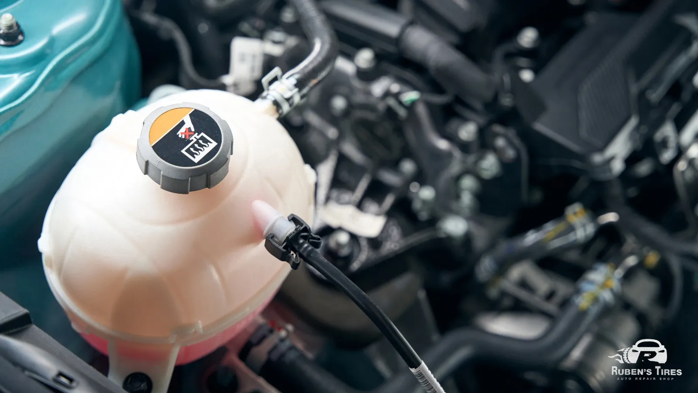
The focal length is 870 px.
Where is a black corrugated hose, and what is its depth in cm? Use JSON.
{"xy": [369, 312], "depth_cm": 56.4}
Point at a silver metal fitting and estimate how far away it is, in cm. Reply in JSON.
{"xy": [280, 91], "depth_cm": 66.0}
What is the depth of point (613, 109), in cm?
88.2
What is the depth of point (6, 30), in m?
0.649
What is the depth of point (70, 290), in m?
0.585
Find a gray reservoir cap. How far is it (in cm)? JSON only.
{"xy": [184, 147], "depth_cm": 54.6}
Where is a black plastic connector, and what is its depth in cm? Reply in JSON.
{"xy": [288, 243], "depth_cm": 56.5}
